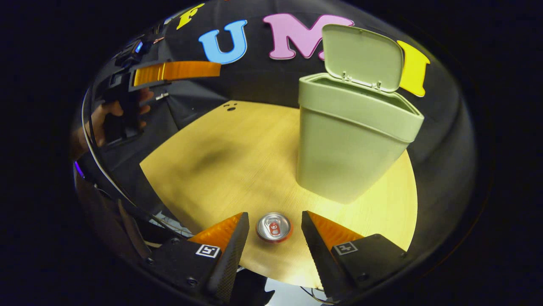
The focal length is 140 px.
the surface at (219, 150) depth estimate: 46.3 centimeters
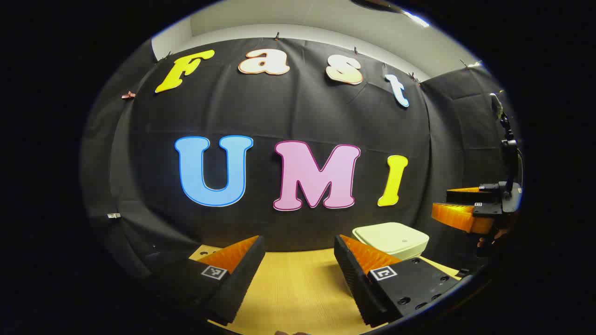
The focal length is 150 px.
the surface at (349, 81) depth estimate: 58.5 centimeters
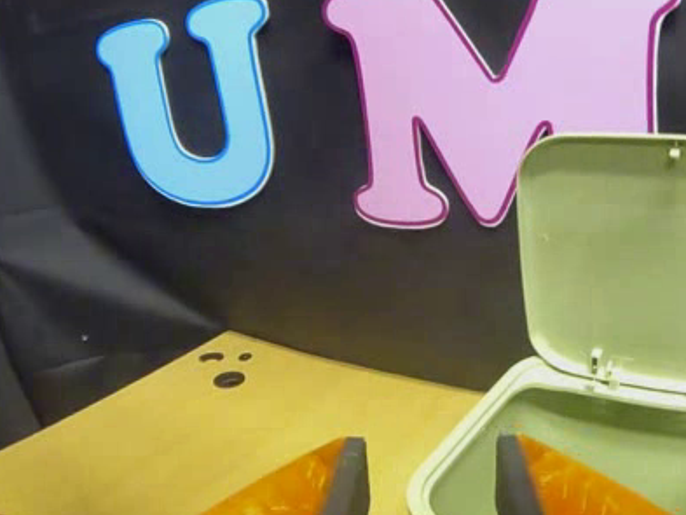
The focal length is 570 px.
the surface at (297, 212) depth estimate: 72.1 centimeters
